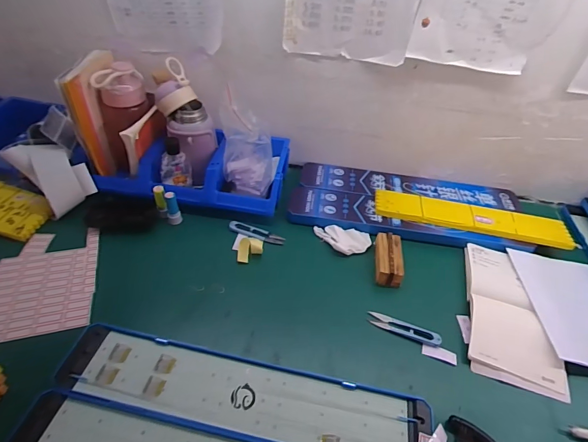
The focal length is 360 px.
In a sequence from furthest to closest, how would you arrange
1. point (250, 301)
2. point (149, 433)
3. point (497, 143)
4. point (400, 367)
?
1. point (497, 143)
2. point (250, 301)
3. point (400, 367)
4. point (149, 433)

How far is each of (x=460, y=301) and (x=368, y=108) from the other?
14.86 inches

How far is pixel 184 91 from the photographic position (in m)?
0.639

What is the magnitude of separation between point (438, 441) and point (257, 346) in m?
0.245

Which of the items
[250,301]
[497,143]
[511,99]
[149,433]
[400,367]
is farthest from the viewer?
[497,143]

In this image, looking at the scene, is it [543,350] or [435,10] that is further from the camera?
[435,10]

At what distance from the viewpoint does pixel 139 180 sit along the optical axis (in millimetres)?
673

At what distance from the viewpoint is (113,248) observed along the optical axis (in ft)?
2.057

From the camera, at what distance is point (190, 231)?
0.654 m

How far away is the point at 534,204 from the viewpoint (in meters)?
0.791

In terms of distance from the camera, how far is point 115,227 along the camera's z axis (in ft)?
2.137

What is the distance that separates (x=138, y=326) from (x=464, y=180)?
2.237 ft

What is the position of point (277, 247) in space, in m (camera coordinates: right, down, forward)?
(-0.028, 0.046, 0.630)

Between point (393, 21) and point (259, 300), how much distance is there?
0.486m

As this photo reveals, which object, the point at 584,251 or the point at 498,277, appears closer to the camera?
the point at 498,277

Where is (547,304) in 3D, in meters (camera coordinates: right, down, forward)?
(0.395, 0.130, 0.567)

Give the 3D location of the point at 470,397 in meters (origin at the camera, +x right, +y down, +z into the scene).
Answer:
(0.226, 0.226, 0.466)

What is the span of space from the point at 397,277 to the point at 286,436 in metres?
0.282

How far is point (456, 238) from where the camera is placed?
65.5 centimetres

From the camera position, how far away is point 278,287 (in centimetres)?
56.6

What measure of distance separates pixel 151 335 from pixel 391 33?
588mm

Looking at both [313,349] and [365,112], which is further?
[365,112]

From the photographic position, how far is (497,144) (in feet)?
2.344
